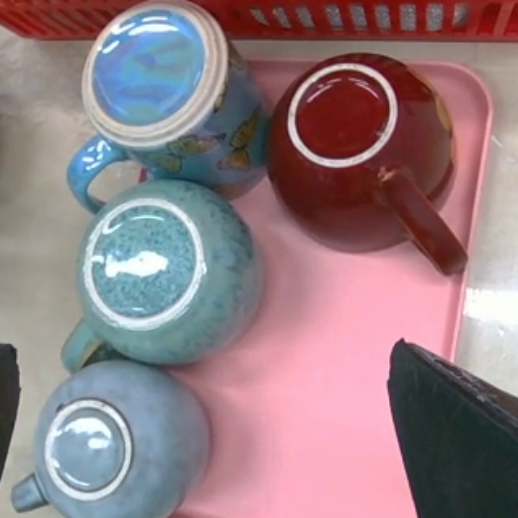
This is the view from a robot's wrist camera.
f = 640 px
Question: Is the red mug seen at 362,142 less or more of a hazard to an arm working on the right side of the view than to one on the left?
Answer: More

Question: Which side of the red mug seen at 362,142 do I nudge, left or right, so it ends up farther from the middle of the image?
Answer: Left

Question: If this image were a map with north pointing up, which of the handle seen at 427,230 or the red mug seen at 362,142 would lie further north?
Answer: The red mug

